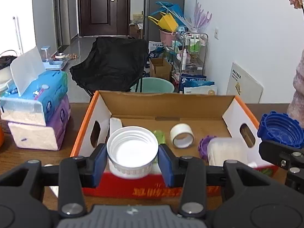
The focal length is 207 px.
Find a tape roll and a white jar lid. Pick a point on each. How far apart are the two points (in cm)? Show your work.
Tape roll: at (182, 135), depth ≈ 40.1 cm
White jar lid: at (132, 151), depth ≈ 15.1 cm
Difference in the image plane ≈ 10.4 cm
Depth difference = 40.1 - 15.1 = 25.0 cm
Total distance = sqrt(difference in the image plane^2 + depth difference^2) = sqrt(10.4^2 + 25.0^2) = 27.1 cm
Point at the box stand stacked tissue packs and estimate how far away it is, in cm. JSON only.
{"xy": [38, 116], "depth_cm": 33.9}
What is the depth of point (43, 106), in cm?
33.1
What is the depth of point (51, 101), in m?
0.368
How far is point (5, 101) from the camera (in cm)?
32.7
